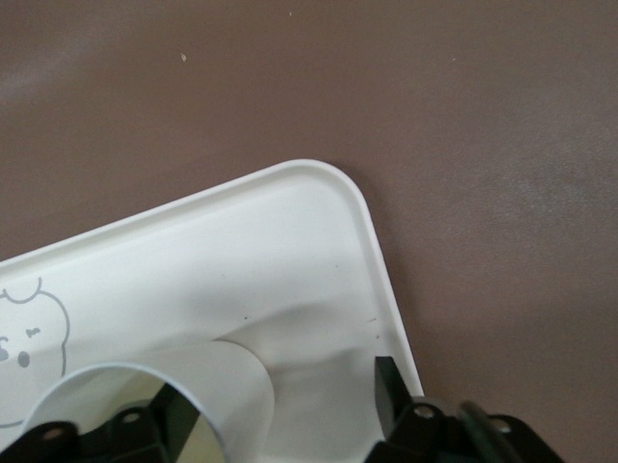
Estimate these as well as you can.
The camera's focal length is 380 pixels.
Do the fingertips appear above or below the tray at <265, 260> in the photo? The fingertips appear below the tray at <265, 260> in the photo.
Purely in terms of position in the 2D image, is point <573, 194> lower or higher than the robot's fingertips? In the 2D image, point <573, 194> appears higher than the robot's fingertips.
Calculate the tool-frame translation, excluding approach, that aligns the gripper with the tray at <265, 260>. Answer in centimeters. The gripper should go 1.3 centimeters left and 4.2 centimeters up.
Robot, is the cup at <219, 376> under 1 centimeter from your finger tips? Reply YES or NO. NO
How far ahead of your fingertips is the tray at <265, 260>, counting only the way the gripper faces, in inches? Close to 1.4 inches.
